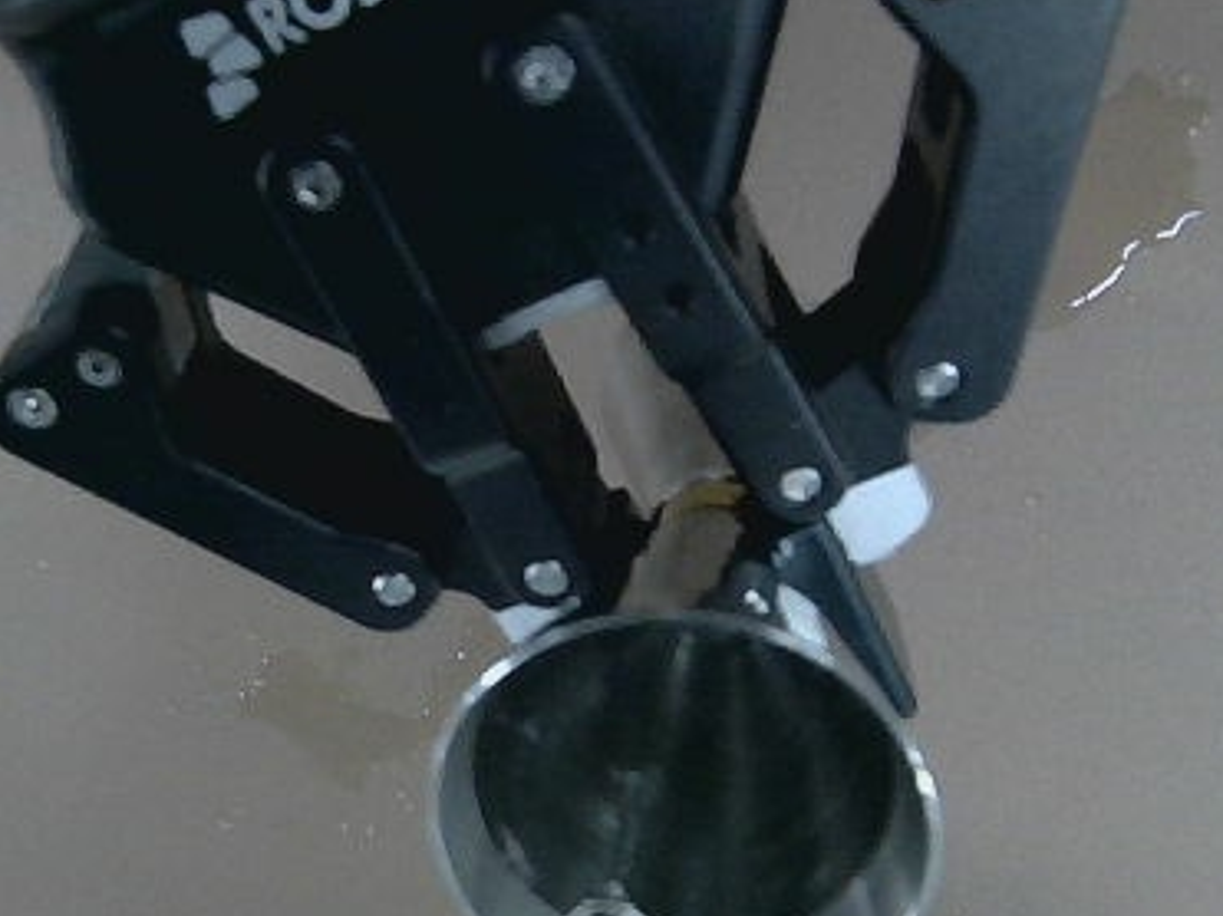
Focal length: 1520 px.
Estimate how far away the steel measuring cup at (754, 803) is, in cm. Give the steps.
Physical size ≈ 5.7 cm
Edges: (440, 757), (939, 830)
Size in pixels = √((939 − 440)² + (830 − 757)²) = 504 px
Distance = focal length × physical size / size in pixels = 1520 × 5.7 / 504 = 17.2 cm
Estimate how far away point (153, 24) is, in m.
0.146
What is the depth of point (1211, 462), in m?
0.380
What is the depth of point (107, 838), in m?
0.482
